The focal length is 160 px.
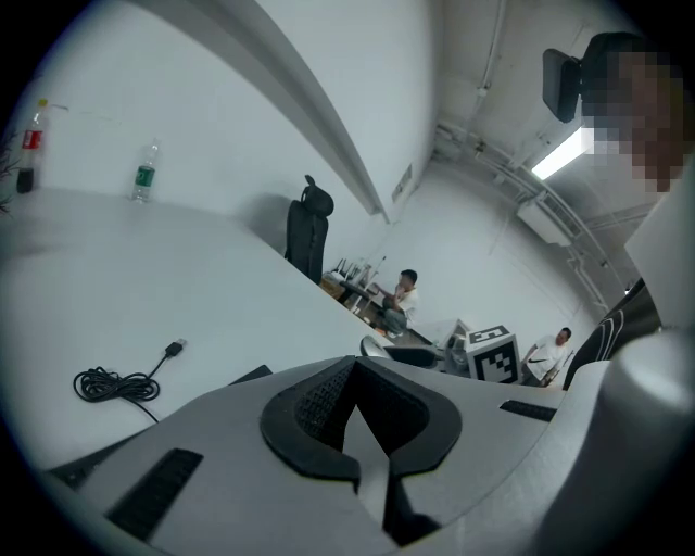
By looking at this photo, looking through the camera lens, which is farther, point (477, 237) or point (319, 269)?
point (477, 237)

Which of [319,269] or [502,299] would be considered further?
[502,299]

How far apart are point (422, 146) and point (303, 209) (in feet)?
7.17

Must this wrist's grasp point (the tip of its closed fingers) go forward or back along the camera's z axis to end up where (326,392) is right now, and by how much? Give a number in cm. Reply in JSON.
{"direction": "back", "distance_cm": 4.1}

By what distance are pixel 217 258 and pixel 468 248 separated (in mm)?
3180

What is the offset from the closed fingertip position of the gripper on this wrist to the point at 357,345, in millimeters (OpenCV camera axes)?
(9, 121, 293)

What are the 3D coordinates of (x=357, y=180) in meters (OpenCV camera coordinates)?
(0.064, -0.931, 1.438)

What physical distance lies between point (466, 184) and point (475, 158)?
538 mm

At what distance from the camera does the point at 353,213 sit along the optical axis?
1787 millimetres

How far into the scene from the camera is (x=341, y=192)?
4.483ft

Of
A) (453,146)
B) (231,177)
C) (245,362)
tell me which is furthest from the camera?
(453,146)

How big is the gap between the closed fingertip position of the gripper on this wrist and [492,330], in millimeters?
198

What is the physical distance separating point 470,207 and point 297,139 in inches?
115.71

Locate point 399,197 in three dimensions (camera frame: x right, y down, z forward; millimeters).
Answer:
(726, -1227, 2291)

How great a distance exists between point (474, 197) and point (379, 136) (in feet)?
7.81

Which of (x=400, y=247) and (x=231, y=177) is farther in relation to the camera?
(x=400, y=247)

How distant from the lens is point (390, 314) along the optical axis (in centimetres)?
216.1

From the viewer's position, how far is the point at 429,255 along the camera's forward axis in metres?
2.68

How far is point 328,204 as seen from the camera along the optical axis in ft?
3.13

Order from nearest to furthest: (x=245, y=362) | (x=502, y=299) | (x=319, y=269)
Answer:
(x=245, y=362), (x=319, y=269), (x=502, y=299)

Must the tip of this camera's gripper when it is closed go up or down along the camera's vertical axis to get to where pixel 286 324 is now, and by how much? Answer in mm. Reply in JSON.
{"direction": "down", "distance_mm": 44}

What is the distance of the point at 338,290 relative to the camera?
1984 millimetres

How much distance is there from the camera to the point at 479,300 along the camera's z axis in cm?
243.1

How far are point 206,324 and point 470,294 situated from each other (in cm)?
324.4

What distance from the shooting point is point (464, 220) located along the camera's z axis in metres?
2.43

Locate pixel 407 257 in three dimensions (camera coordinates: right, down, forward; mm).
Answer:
(1002, -355, 2809)

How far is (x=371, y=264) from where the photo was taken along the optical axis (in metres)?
3.03
